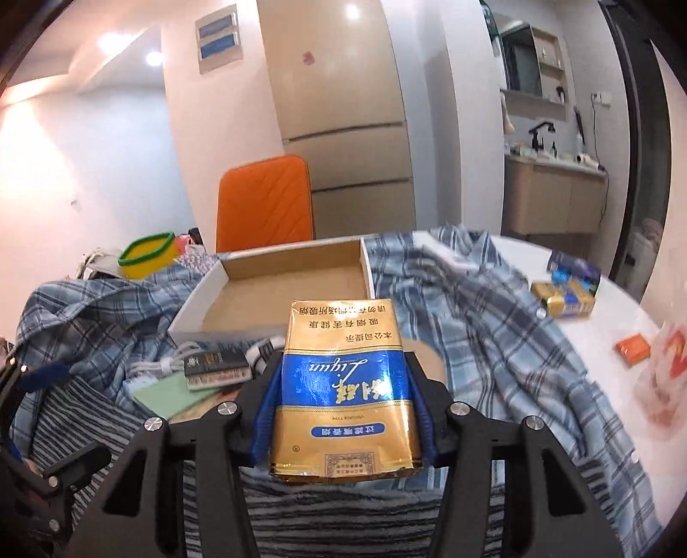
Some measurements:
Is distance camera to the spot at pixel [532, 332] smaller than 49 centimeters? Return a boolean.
true
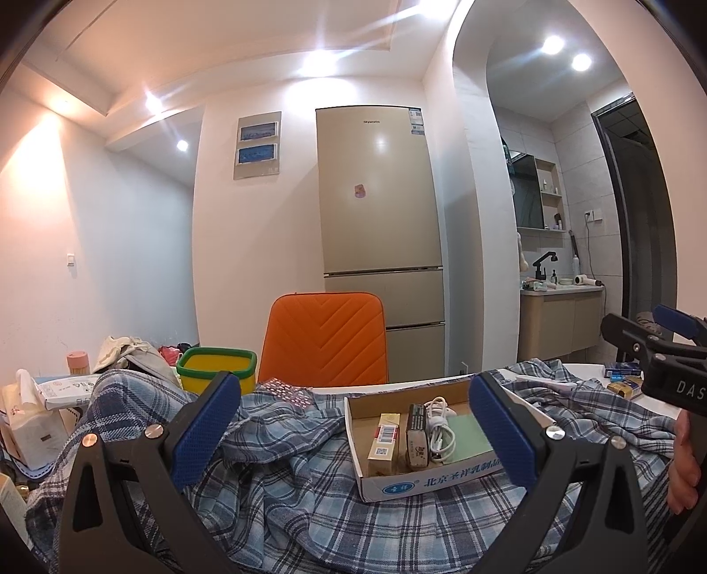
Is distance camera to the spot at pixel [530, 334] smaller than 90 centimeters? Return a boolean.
false
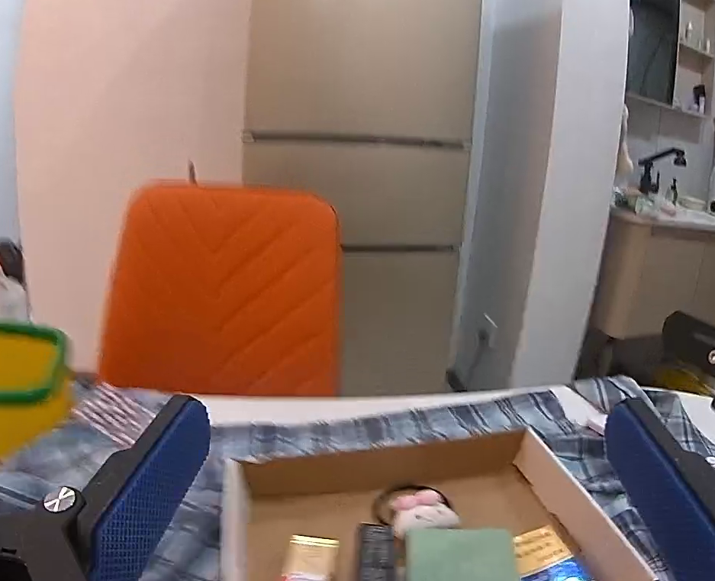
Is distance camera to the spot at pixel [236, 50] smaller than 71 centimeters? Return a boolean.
false
